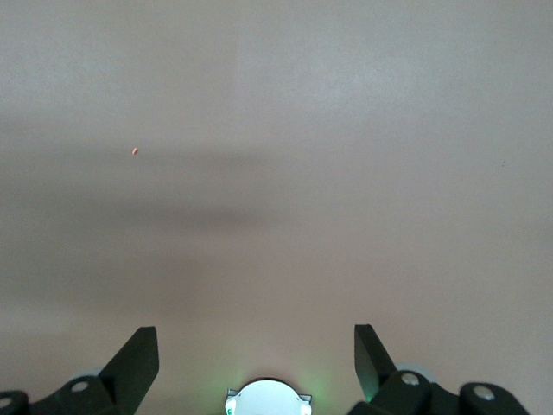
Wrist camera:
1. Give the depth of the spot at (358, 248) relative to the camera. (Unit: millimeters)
634 millimeters
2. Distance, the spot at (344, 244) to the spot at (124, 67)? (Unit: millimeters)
494 millimeters
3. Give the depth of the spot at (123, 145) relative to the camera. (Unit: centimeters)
59.2 centimeters
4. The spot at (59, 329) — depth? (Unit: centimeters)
70.8 centimeters
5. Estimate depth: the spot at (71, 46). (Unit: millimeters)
548 millimeters
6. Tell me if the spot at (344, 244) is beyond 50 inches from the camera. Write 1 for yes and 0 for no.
0
